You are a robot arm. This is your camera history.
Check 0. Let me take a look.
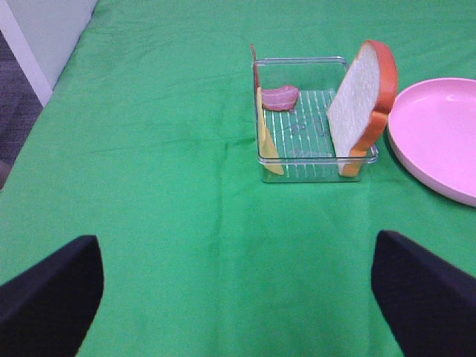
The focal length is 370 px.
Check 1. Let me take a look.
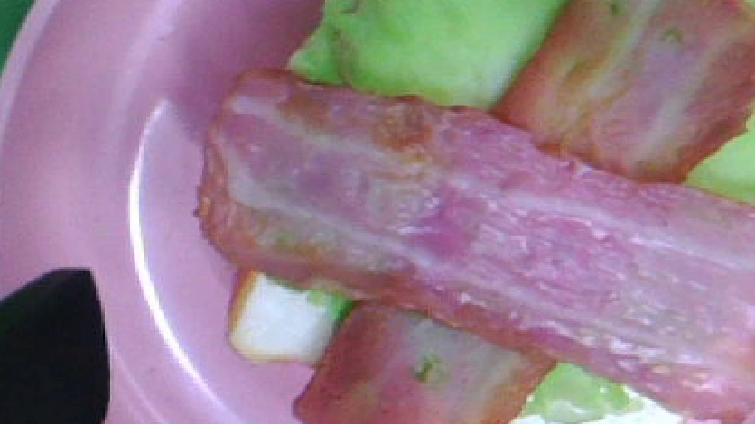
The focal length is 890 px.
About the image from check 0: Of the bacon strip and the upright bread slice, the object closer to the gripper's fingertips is the upright bread slice.
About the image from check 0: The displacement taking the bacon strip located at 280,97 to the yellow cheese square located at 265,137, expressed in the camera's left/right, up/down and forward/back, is 0.031 m left, 0.067 m down and 0.113 m back.
